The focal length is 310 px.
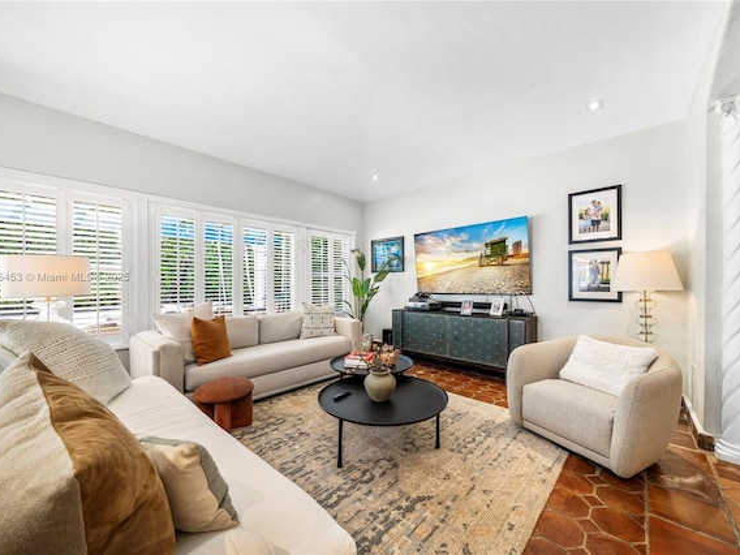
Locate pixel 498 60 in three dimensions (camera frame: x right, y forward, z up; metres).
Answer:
(0.92, 2.18, 1.55)

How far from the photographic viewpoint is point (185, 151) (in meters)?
3.72

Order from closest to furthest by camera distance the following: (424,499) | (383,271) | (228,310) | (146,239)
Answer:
(424,499), (146,239), (228,310), (383,271)

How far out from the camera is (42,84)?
2.55 metres

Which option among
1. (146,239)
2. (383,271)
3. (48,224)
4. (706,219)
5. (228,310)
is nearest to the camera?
(706,219)

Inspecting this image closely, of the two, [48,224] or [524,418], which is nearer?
[524,418]

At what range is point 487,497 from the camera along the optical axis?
171 cm

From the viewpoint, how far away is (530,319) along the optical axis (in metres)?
3.65

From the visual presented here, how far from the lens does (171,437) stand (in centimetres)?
156

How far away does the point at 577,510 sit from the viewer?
1613mm

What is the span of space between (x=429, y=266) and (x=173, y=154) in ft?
11.9

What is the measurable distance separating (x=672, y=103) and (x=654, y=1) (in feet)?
4.76

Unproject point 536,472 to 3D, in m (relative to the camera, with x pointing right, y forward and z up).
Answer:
(1.05, 1.91, -1.22)

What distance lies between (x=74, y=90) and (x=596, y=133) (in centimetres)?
487

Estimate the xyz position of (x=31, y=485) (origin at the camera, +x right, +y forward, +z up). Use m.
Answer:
(-0.53, 0.51, -0.33)

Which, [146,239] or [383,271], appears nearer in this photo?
[146,239]

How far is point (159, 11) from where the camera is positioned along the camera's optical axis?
1850 millimetres

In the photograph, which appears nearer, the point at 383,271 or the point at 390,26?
the point at 390,26

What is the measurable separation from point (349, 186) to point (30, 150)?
3.50m

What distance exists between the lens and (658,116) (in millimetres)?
2878

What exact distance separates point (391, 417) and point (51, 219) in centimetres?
352

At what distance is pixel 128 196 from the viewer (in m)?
3.33

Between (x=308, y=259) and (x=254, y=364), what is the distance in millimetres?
2285
